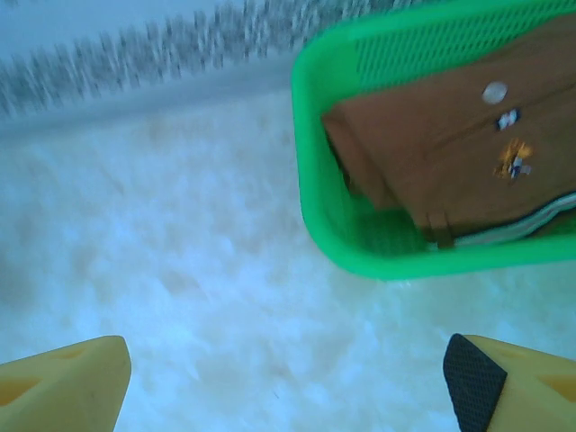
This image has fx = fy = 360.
### For alignment with the rust-brown pants near <432, 153>, would you move the gripper left or right?
Right

### The small light button near <495, 92> is the target. How far do I shift sideways and vertically to align?
Right: 15.8 centimeters and up: 4.4 centimeters

### Is the rust-brown pants near <432, 153> beyond where the jaws end up after a 10 centimeters advance along their pointing direction? Write 1 for yes and 0 for no.
1

### What's the approach distance from the fingertips to the small light button near <495, 92>?
21.2 centimeters

